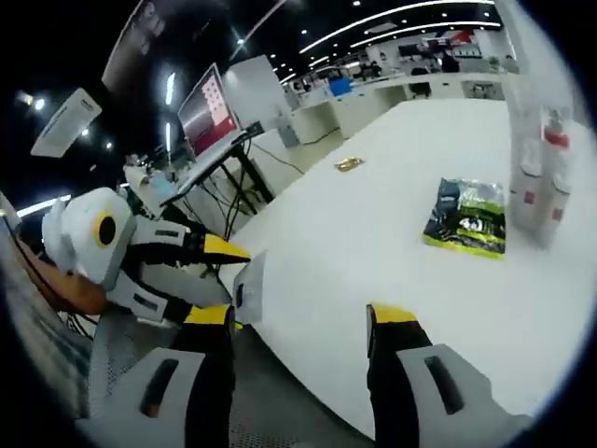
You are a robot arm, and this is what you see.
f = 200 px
Input: Tell me which of point (328, 286) and point (173, 245) sits nearer to the lens.
Output: point (173, 245)
Input: Tell me which of point (435, 162) and point (446, 219) sits nearer to the lens.
Output: point (446, 219)
Input: Tell me which of point (331, 101) and point (312, 122) sits nearer to the lens.
Output: point (331, 101)
Input: Please give distance of point (173, 245) from point (446, 219). In m, please. Digits only.
Output: 0.323
Input: Does point (454, 163) sit beyond the 0.15 m mark from the camera? True or false?
Output: true
Input: What is the direct line distance between point (331, 101) and point (435, 162)? In m, please. Digits only.
Output: 2.862
